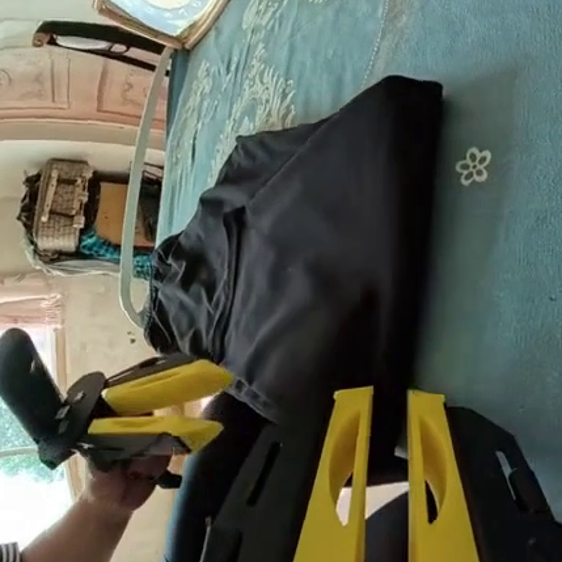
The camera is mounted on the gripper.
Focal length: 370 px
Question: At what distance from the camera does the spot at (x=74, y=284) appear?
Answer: Roughly 334.6 cm from the viewpoint.

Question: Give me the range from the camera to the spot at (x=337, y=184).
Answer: Approximately 28.4 cm.

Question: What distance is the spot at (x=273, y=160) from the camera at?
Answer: That's 45.9 cm.

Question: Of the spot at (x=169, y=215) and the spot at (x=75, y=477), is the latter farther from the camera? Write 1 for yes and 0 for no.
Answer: 1

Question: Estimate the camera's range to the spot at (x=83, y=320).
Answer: About 338.0 cm.

